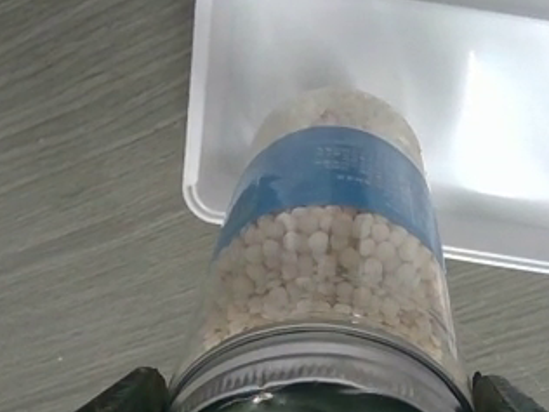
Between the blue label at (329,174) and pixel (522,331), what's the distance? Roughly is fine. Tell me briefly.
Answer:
Best guess: 18 cm.
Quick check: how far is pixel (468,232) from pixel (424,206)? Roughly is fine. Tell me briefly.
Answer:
I get 11 cm.
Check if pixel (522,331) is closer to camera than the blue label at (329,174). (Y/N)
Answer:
N.
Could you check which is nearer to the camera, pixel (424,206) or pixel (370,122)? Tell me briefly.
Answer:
Pixel (424,206) is the nearer one.
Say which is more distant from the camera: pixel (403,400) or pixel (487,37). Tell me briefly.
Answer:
That's pixel (487,37).
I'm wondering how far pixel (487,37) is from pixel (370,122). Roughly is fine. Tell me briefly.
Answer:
They're about 9 cm apart.
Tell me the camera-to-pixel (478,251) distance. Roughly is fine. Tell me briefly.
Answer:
Around 26 cm.
